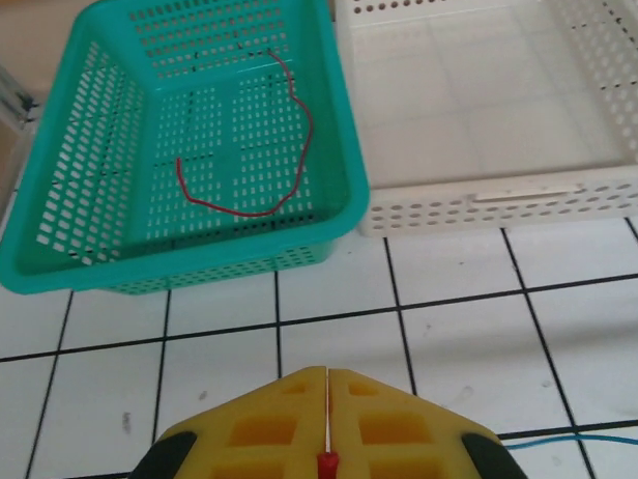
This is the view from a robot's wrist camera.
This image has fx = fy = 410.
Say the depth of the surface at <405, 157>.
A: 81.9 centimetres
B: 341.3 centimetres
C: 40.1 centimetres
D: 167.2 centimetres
C: 40.1 centimetres
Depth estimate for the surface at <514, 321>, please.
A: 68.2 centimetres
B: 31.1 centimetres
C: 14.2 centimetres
B: 31.1 centimetres
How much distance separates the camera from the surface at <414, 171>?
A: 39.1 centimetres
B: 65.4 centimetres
A: 39.1 centimetres
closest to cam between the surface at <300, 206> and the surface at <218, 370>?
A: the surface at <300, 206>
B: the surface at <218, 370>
B: the surface at <218, 370>
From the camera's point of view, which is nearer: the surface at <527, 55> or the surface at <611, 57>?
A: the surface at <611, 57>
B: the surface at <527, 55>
A: the surface at <611, 57>
